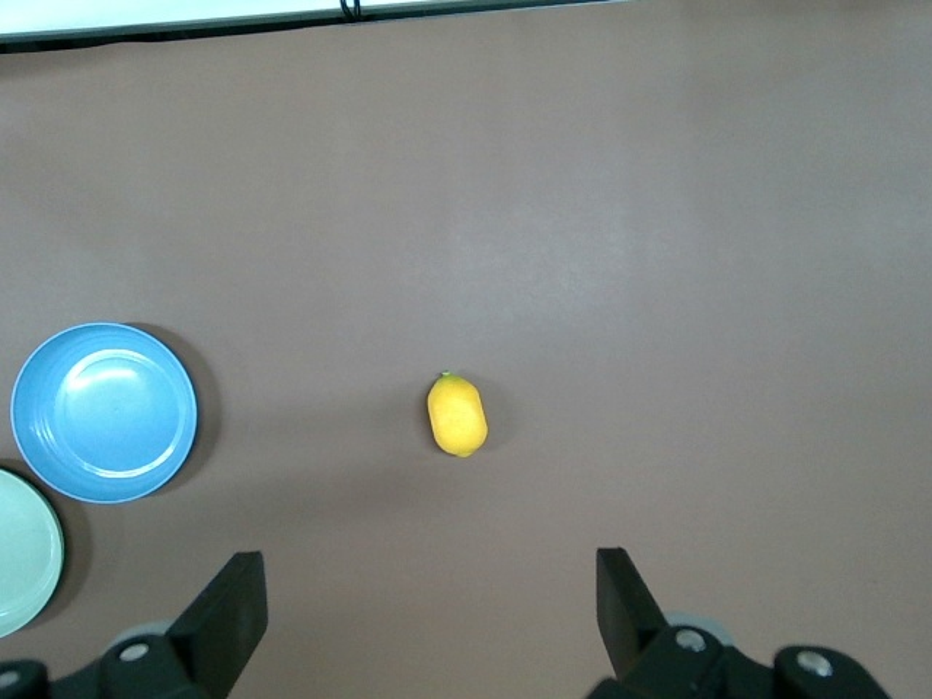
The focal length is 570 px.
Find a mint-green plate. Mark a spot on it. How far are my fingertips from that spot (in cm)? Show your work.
Where the fingertips would meet: at (432, 557), depth: about 16.4 cm
Mint-green plate: at (31, 530), depth: about 61.7 cm
Forward = object depth - fingertip depth = 61.7 - 16.4 = 45.3 cm
Right of the fingertips: about -47.3 cm
Down from the fingertips: about 13.8 cm
Total distance = sqrt(forward^2 + right^2 + down^2) = sqrt(45.3^2 + (-47.3)^2 + 13.8^2) = 66.9 cm
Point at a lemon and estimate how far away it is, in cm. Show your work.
Pixel: (455, 404)
Opposite edges: (446, 371), (466, 456)
Size in the image = sqrt((466 - 446)^2 + (456 - 371)^2) = 87 px
Actual size: about 9.3 cm
Distance = focal length * actual size / size in the image = 570 * 9.3 / 87 = 60.9 cm
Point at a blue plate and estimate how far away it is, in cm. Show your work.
Pixel: (105, 407)
Opposite edges: (12, 413), (195, 413)
Size in the image = 195 - 12 = 183 px
Actual size: about 19.5 cm
Distance = focal length * actual size / size in the image = 570 * 19.5 / 183 = 60.7 cm
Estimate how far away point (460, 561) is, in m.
0.644
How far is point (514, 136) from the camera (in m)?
0.627
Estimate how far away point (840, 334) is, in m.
0.643
